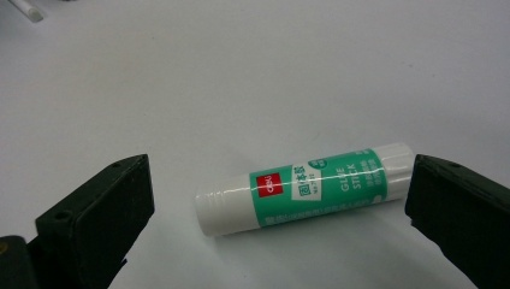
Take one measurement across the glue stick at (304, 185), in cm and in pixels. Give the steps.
True span ≈ 2.3 cm
Opposite edges: (300, 163), (311, 215)
Apparent span = √((311 − 300)² + (215 − 163)²) = 53 px
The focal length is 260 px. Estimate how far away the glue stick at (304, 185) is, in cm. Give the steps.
Depth = focal length × true span / apparent span = 260 × 2.3 / 53 = 11.3 cm
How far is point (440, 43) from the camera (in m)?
0.18
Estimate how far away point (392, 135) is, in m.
0.14
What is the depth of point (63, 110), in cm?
20.7
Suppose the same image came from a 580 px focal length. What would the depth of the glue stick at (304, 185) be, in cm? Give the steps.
Depth = focal length × true span / apparent span = 580 × 2.3 / 53 = 25.2 cm
